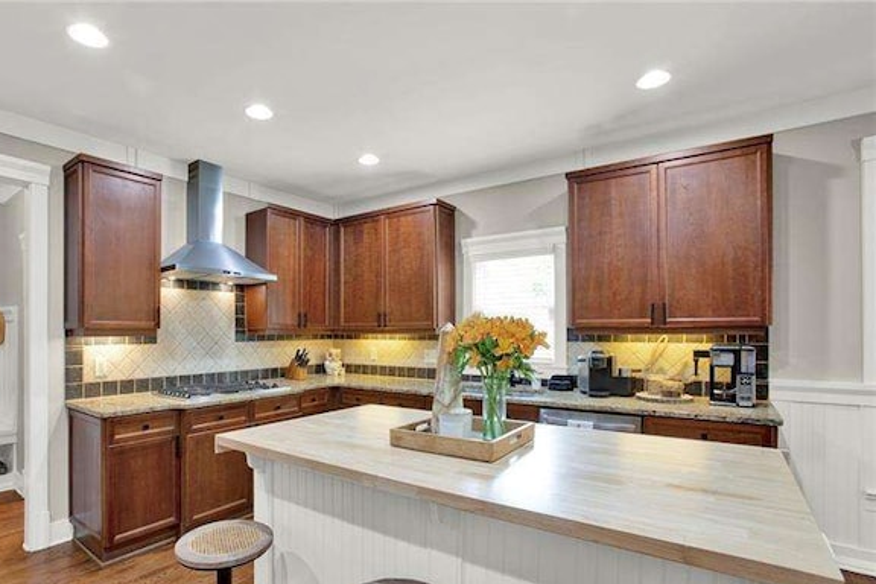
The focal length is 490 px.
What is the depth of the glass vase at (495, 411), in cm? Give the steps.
Endpoints: (496, 374), (493, 439)
Actual size ≈ 23.6 cm
Size in the image = √((496 − 493)² + (439 − 374)²) = 65 px
Distance = focal length × actual size / size in the image = 490 × 23.6 / 65 = 177.9 cm
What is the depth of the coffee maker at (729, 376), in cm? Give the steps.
Endpoints: (732, 345), (733, 405)
Actual size ≈ 36.8 cm
Size in the image = √((733 − 732)² + (405 − 345)²) = 60 px
Distance = focal length × actual size / size in the image = 490 × 36.8 / 60 = 300.5 cm
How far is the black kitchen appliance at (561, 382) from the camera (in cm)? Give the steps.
Endpoints: (547, 382), (576, 383)
Actual size ≈ 22.0 cm
Size in the image = √((576 − 547)² + (383 − 382)²) = 29 px
Distance = focal length × actual size / size in the image = 490 × 22.0 / 29 = 371.7 cm
